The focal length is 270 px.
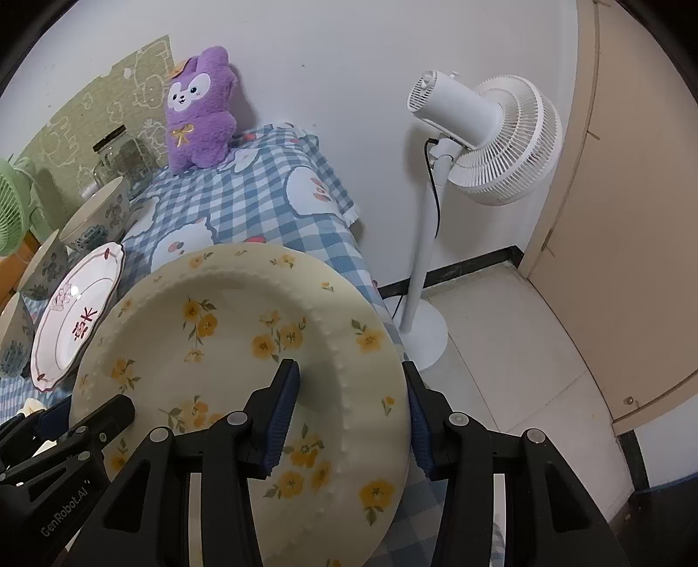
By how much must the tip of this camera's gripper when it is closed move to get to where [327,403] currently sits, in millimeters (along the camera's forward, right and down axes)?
(-25, -9, 6)

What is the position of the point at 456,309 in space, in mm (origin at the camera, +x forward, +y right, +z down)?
(1003, 432, 39)

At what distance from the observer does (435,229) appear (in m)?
0.559

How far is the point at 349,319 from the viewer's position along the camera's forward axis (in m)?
0.119

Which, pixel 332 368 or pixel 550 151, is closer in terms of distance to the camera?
pixel 332 368

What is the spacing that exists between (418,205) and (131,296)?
2.343 feet

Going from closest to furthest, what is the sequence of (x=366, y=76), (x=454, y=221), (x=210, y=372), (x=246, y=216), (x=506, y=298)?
(x=210, y=372) → (x=246, y=216) → (x=366, y=76) → (x=454, y=221) → (x=506, y=298)

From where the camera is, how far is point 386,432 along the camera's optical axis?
0.286 ft

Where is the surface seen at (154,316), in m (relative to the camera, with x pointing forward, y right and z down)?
(0.142, -0.125, 0.011)

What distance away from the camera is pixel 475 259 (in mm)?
1028

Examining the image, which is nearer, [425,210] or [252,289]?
[252,289]

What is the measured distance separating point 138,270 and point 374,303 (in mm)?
239

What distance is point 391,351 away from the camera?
4.22 inches

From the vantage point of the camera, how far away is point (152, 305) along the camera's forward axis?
0.464 feet

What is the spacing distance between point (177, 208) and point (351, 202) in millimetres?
375

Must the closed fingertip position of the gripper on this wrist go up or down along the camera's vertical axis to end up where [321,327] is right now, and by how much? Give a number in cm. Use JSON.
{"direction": "up", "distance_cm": 2.4}

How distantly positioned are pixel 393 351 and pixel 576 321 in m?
1.138

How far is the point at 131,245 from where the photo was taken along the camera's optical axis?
25.0 centimetres

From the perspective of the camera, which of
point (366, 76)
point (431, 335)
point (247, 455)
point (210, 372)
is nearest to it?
point (247, 455)

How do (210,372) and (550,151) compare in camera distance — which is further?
(550,151)

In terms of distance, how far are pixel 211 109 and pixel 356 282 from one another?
36.8 cm

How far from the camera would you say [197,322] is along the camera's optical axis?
0.493 ft

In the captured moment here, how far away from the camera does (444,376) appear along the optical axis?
33.97 inches

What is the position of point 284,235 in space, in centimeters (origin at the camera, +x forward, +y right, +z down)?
(20.6, -4.9, -5.1)

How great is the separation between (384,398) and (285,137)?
41.1cm

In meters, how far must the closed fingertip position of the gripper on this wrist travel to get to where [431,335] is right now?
0.849

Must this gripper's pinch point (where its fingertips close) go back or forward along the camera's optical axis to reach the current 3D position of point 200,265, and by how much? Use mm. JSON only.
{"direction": "forward", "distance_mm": 22}
